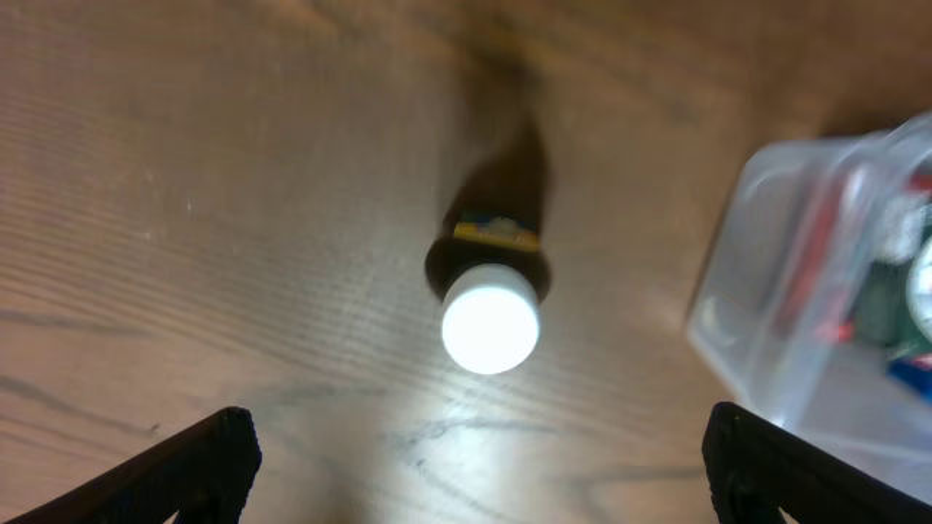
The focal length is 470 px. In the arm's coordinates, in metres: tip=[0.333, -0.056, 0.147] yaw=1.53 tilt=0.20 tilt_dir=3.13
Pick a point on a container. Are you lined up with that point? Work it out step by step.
Container: at (801, 237)
Going straight down, the gripper lands at: (468, 329)
Gap right in the picture ≈ 0.174 m
Gap up in the picture ≈ 0.009 m
Picture right, in the arm's axes = (cos(yaw), sin(yaw)) = (cos(1.53), sin(1.53)) = (0.041, 0.999)
Picture up, in the arm's axes = (-sin(yaw), cos(yaw)) = (-0.999, 0.041)
Move = gap right × picture right + gap up × picture up = 0.174 × (0.041, 0.999) + 0.009 × (-0.999, 0.041) = (-0.002, 0.174) m
Goal = tip + move = (0.333, -0.056) + (-0.002, 0.174) = (0.331, 0.118) m
Length of the move = √((-0.002)² + 0.174²) = 0.174 m
Lined up (within 0.02 m)? 0.174 ≥ 0.02, so no
